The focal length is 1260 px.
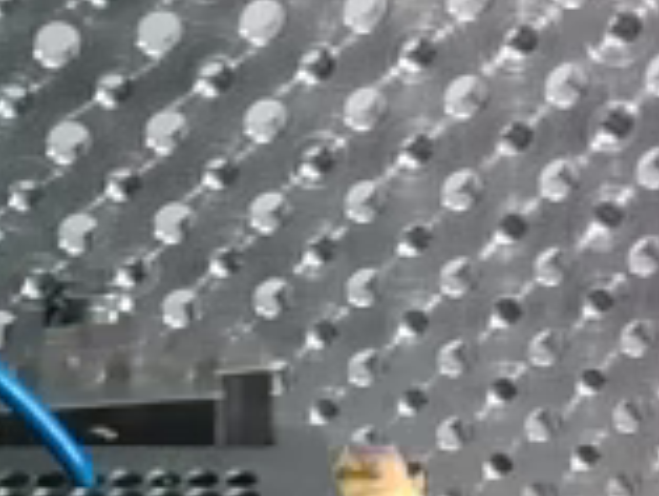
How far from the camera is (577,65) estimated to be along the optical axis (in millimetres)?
269

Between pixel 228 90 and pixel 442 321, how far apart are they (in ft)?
0.240

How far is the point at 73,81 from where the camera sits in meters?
0.247

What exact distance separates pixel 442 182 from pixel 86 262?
77 mm

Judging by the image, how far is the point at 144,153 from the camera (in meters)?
0.256

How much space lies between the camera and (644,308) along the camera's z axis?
0.296 m

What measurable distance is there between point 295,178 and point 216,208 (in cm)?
1.8

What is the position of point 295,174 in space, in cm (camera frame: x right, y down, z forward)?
(-0.7, -1.5, 26.6)

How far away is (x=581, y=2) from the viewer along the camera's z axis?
26.4cm

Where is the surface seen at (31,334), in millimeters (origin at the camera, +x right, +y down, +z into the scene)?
(-64, 18, 265)

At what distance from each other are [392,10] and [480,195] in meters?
0.045

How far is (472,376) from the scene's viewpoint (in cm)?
29.5

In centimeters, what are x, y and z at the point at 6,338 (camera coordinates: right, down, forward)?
(-6.9, 1.9, 26.5)

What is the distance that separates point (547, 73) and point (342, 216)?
0.162ft

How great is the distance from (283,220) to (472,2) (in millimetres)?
57

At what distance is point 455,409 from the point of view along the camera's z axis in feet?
0.979

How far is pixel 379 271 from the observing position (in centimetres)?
27.9

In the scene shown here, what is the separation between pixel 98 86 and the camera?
0.250 metres
